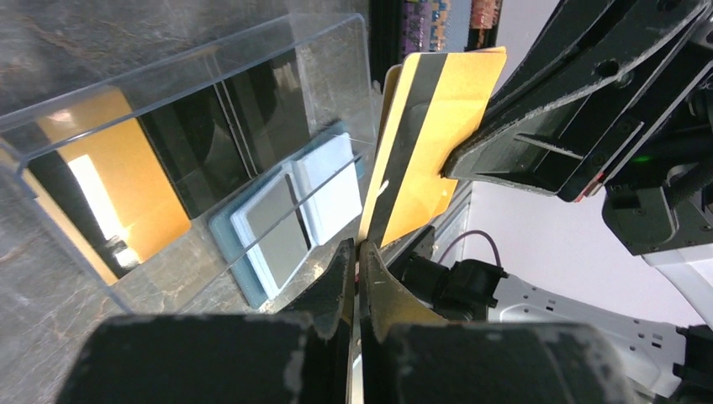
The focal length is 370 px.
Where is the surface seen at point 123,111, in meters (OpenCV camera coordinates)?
(-0.118, -0.046, 0.178)

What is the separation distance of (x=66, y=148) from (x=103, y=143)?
0.015 m

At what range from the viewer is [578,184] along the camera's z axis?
0.614 feet

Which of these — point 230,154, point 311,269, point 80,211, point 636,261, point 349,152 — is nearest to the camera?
point 80,211

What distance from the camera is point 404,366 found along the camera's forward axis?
0.105ft

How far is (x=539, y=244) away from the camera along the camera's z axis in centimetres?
74.1

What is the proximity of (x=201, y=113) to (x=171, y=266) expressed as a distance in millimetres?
102

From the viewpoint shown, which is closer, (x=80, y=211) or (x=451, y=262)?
(x=80, y=211)

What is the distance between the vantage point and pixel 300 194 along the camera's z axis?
31.1 centimetres

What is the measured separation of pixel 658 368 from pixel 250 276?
0.413m

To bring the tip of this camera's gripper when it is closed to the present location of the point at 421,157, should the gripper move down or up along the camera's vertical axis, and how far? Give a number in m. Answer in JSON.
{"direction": "up", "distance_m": 0.036}

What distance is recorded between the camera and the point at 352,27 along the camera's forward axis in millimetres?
323

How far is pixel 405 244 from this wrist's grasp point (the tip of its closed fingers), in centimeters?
43.1

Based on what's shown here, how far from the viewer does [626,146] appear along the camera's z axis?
0.592ft

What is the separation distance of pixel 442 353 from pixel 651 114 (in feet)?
0.664

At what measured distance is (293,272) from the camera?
32.8cm

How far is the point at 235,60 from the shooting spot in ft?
0.748

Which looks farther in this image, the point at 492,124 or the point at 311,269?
the point at 311,269

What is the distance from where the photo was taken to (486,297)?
0.471 metres

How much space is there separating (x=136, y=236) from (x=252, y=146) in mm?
92

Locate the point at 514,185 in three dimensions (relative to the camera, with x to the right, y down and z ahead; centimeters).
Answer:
(7.5, -0.9, 17.9)

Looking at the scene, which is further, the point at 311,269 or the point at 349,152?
the point at 311,269

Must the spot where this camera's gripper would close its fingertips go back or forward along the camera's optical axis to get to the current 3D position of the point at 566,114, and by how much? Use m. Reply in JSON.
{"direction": "forward", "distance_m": 0.028}

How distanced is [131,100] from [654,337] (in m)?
0.520

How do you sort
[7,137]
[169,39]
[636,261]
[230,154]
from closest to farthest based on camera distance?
1. [7,137]
2. [169,39]
3. [230,154]
4. [636,261]

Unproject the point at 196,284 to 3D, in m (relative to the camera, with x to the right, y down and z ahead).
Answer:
(-0.118, 0.058, 0.258)

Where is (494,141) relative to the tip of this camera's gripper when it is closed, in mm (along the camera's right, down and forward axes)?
(58, -45, 6)
